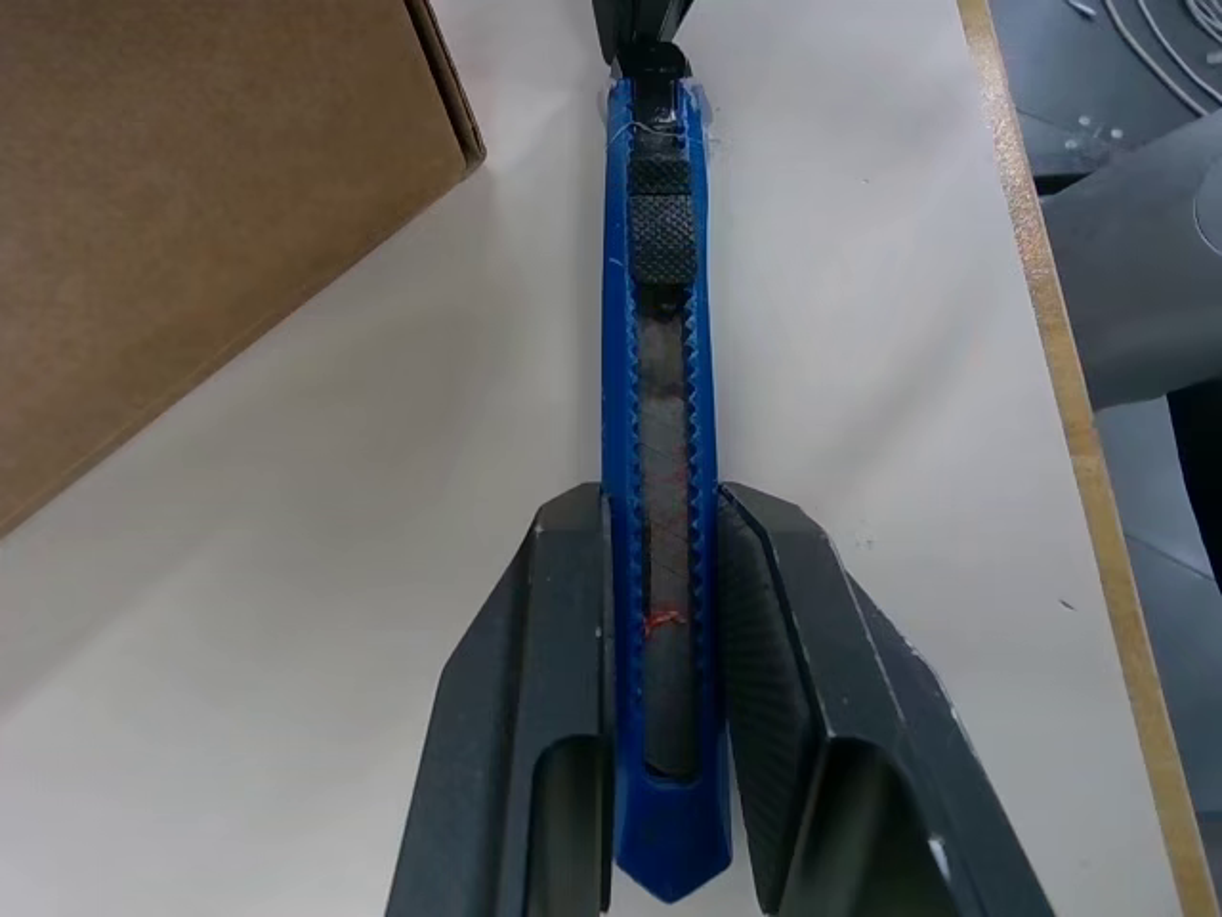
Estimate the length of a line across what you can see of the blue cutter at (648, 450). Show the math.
Physical span ≈ 1.4 cm
Opposite edges: (603, 452), (715, 449)
Span in the image = √((715 − 603)² + (452 − 449)²) = 112 px
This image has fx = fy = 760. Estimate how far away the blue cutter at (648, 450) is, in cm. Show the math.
Depth = focal length × physical span / span in the image = 760 × 1.4 / 112 = 9.5 cm
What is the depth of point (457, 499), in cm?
11.1
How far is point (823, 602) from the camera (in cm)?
6.9
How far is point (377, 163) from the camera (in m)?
0.105
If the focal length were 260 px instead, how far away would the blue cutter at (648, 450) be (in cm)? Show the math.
Depth = focal length × physical span / span in the image = 260 × 1.4 / 112 = 3.2 cm
